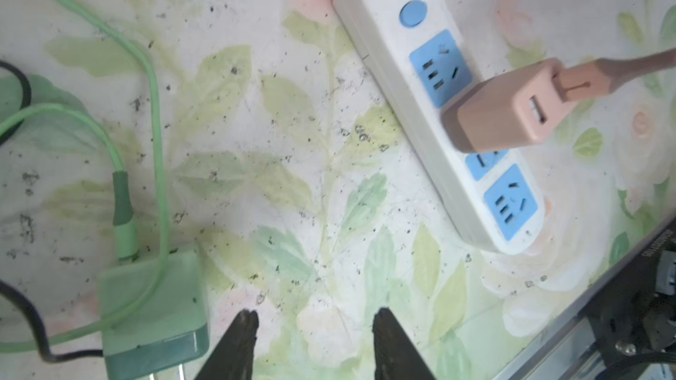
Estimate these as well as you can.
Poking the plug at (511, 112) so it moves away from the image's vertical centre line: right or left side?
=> left
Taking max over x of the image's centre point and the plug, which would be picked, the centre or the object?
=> the object
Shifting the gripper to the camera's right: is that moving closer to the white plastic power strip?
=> yes
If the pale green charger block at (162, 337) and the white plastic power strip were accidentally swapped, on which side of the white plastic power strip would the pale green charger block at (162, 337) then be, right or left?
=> right
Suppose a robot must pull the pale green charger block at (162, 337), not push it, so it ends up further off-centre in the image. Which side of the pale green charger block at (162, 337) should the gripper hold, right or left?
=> left
